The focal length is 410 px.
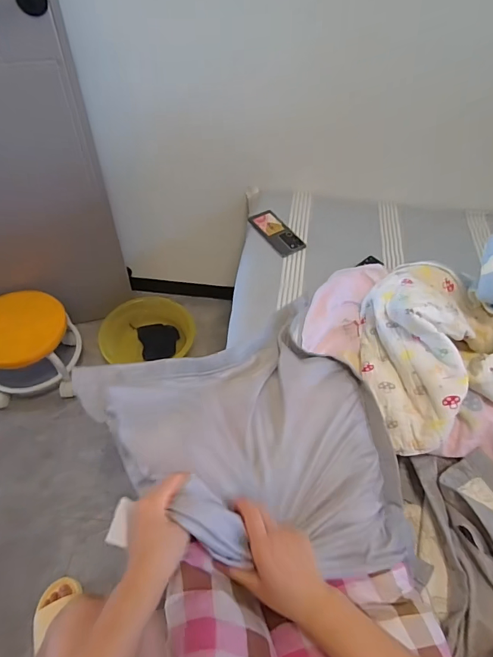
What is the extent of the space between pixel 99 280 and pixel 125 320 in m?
0.152

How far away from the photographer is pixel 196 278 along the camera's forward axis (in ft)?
4.891

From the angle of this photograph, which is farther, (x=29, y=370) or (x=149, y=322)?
(x=149, y=322)

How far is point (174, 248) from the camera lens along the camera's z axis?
1459 mm

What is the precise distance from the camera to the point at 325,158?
4.133ft

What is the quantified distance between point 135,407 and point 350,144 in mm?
1029

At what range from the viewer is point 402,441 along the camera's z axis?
62.9 centimetres

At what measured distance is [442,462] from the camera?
639mm

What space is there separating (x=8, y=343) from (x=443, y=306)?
103.8 cm

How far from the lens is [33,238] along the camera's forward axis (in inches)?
51.83

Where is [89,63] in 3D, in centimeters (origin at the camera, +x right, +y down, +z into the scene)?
(-45.7, -77.0, 118.2)

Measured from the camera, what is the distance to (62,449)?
113.8 cm

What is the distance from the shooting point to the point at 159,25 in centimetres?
121.1

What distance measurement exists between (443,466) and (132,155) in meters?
1.254

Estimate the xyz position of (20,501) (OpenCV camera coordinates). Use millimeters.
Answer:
(-594, 454, 1069)

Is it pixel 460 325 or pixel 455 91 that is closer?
pixel 460 325

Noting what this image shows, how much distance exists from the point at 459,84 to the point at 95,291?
1.198 metres

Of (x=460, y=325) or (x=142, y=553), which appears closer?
(x=142, y=553)

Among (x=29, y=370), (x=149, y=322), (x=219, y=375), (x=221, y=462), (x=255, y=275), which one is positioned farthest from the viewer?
(x=149, y=322)

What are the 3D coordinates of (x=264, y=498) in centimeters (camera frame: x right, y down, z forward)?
(2.3, 21.5, 51.2)

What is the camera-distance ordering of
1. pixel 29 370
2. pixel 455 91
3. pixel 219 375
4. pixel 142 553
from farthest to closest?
pixel 29 370 → pixel 455 91 → pixel 219 375 → pixel 142 553

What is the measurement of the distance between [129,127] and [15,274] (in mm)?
636

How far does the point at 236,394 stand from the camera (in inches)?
22.81
